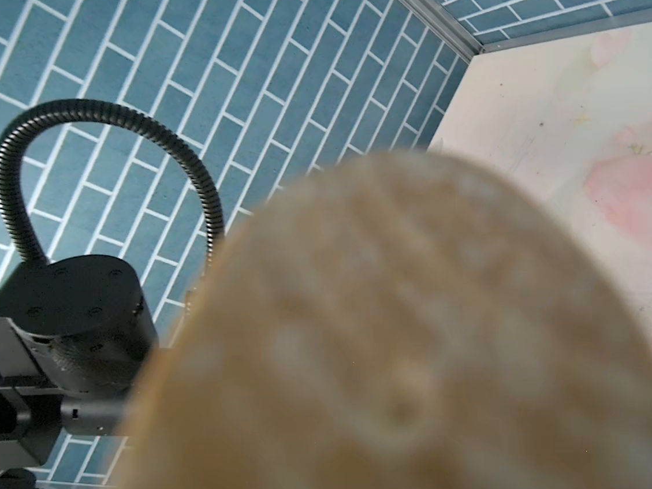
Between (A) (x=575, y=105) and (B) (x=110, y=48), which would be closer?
(A) (x=575, y=105)

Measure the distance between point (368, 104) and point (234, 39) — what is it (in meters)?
0.247

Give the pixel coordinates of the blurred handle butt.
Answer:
(405, 373)

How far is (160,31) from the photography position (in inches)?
26.13

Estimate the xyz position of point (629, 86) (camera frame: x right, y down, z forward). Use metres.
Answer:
(0.335, -0.165, 0.369)

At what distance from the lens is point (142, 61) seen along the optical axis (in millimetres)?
670

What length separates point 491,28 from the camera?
65.6cm

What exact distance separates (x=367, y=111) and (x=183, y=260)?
42.0cm

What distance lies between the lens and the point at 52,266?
26.4cm

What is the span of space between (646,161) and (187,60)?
2.169 ft

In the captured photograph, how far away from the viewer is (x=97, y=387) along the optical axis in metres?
0.267

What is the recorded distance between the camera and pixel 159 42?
66.7 centimetres

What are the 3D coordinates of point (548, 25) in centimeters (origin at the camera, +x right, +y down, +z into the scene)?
(34.6, -32.1, 54.4)

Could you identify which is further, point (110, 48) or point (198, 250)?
point (198, 250)

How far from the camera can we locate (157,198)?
0.721 meters

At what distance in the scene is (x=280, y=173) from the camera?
756 mm

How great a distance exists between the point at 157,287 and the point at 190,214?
0.435ft

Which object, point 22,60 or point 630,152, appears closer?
point 630,152
